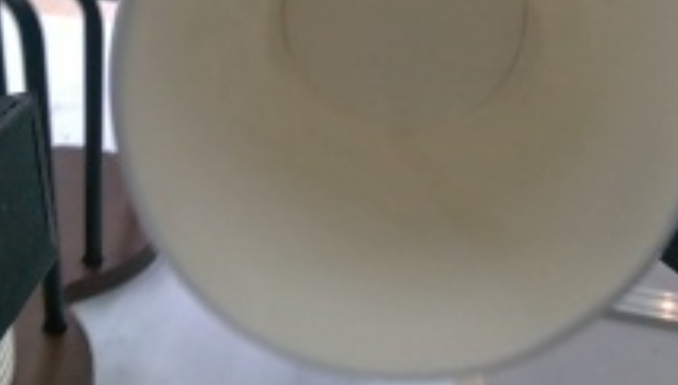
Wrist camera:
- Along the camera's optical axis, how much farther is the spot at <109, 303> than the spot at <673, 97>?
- 7.5 in
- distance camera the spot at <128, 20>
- 3.0 in
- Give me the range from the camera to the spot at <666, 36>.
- 3.2 in
